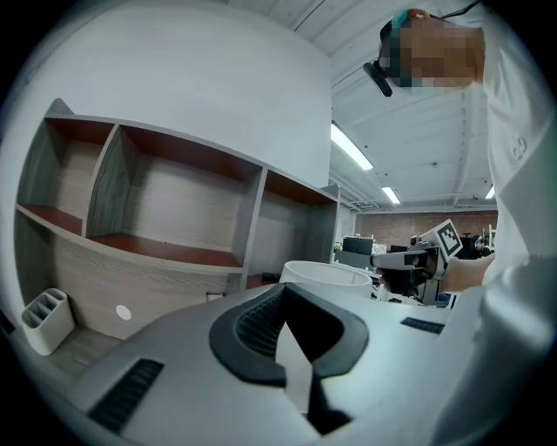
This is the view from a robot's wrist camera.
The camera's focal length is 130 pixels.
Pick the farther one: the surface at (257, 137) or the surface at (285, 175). the surface at (257, 137)
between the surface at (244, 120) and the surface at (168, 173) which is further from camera the surface at (244, 120)
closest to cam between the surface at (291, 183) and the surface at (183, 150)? the surface at (183, 150)
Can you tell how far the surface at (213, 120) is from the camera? 32.8 cm
